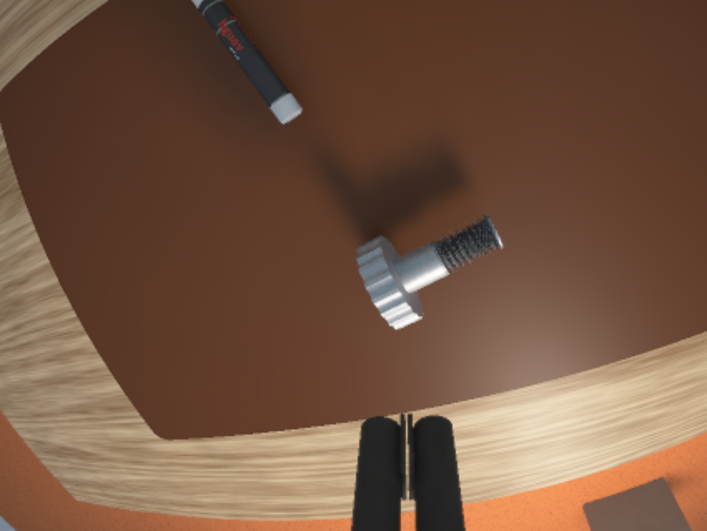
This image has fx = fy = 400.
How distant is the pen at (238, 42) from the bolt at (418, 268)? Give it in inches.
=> It's about 4.6 in.
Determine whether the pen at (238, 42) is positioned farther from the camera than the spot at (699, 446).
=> Nope.
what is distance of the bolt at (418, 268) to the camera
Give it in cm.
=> Looks like 15.3 cm.
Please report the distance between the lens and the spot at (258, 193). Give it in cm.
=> 17.3 cm, roughly.
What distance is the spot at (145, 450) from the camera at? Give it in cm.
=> Depth: 26.7 cm.
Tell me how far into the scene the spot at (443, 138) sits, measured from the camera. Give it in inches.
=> About 6.1 in.
